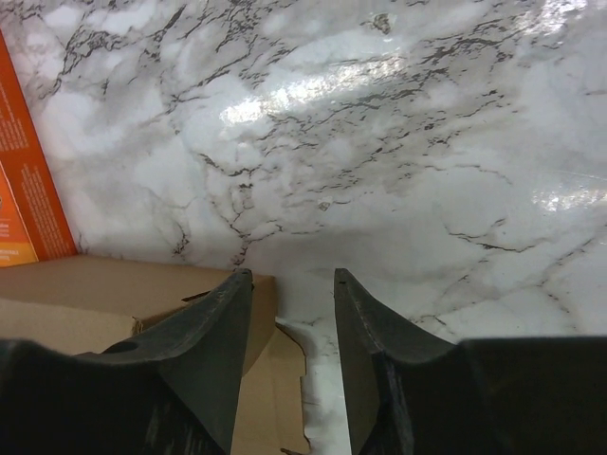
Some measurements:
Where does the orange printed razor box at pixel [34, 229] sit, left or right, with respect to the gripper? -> left
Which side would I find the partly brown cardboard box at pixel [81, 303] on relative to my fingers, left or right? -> left
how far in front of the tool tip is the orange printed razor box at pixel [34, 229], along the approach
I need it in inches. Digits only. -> 2.0
